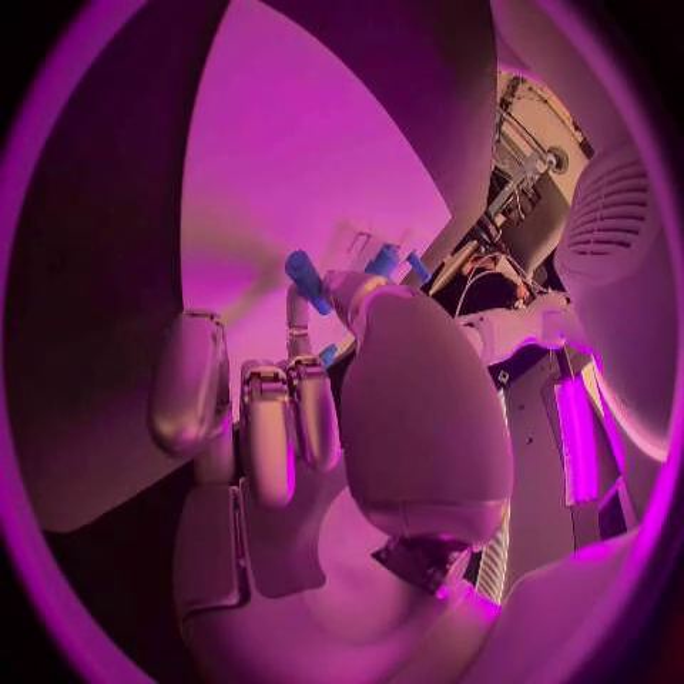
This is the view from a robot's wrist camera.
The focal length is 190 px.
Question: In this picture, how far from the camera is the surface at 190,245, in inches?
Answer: 2.7 inches

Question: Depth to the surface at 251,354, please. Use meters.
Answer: 0.177 meters

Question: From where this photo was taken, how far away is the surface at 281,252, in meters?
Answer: 0.116 meters

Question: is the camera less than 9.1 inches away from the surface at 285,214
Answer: yes

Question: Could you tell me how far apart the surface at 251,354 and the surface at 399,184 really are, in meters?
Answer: 0.185 meters

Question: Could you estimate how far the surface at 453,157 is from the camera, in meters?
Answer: 0.152 meters

